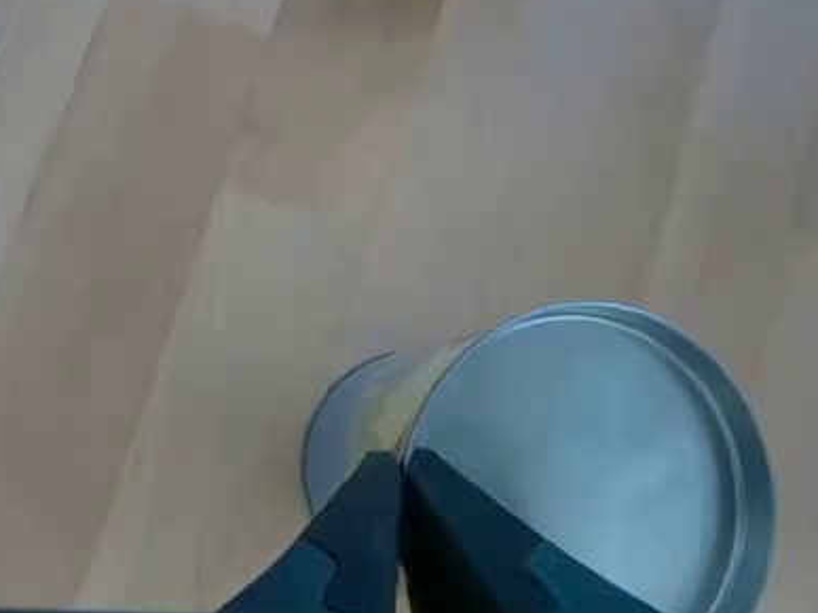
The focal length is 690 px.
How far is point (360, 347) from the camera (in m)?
0.204
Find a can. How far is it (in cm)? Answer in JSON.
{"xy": [578, 409], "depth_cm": 12.2}
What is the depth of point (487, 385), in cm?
12.0
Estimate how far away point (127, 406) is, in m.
0.190
